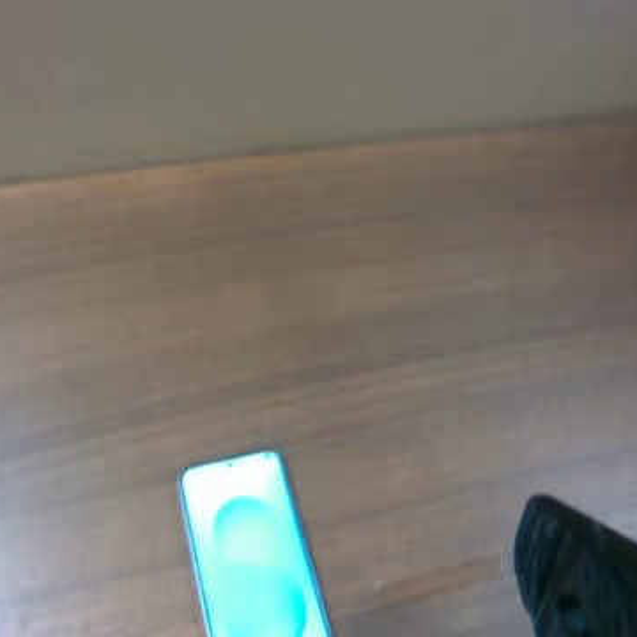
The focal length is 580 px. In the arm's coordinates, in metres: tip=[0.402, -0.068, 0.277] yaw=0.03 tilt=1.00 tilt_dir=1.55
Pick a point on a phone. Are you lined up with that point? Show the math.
Phone: at (259, 591)
Going straight down, the gripper lands at: (209, 625)
Gap right in the picture ~ 0.030 m
Gap up in the picture ~ 0.018 m
Picture right, in the arm's axes = (cos(yaw), sin(yaw)) = (cos(0.03), sin(0.03)) = (1.000, 0.030)
Picture up, in the arm's axes = (-sin(yaw), cos(yaw)) = (-0.030, 1.000)
Move = gap right * picture right + gap up * picture up = 0.030 * (1.000, 0.030) + 0.018 * (-0.030, 1.000) = (0.029, 0.019) m
Target = tip + move = (0.402, -0.068) + (0.029, 0.019) = (0.431, -0.049) m
Distance to move = sqrt(0.029**2 + 0.019**2) = 0.035 m
Lined up (within 0.02 m)? 0.035 >= 0.02, so no
